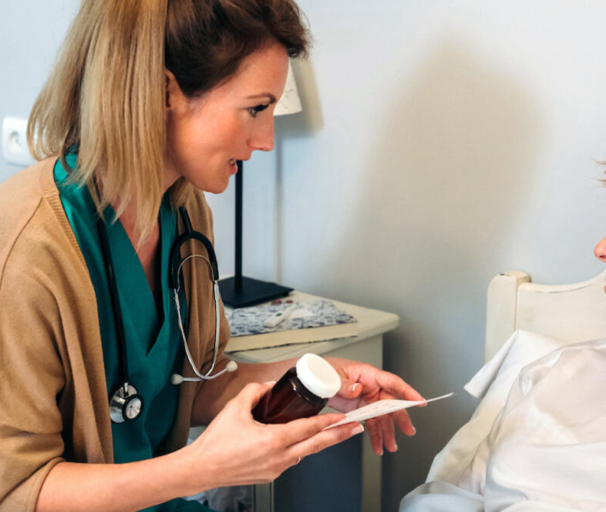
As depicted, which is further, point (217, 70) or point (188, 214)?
point (188, 214)

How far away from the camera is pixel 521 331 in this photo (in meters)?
1.55

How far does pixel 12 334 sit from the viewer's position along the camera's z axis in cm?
109

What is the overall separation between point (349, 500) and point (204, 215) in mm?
924

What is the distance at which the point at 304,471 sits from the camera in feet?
7.29

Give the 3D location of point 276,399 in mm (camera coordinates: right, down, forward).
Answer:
(-32, 173, 1058)

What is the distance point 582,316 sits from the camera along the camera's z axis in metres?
1.59

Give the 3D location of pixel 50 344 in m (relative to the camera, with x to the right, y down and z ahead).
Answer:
(-0.32, 0.11, 1.13)

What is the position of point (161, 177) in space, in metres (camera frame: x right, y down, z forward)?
(-0.19, -0.11, 1.23)

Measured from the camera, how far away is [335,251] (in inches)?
84.1

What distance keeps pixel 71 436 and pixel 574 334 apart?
920 mm

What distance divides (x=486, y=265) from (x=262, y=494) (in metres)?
0.71

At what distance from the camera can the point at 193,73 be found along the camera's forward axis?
121 centimetres

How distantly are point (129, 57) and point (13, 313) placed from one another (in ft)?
1.18

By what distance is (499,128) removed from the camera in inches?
69.3

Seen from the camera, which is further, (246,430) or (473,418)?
(473,418)

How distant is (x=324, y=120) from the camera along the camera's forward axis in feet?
6.87

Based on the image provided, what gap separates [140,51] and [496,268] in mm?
939

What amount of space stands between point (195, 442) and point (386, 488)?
3.75ft

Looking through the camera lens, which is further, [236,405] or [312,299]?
[312,299]

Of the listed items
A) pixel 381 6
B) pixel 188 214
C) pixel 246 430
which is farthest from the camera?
pixel 381 6

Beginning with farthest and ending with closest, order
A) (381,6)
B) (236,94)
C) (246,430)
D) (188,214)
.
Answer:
(381,6) → (188,214) → (236,94) → (246,430)

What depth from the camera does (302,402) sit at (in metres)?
1.04
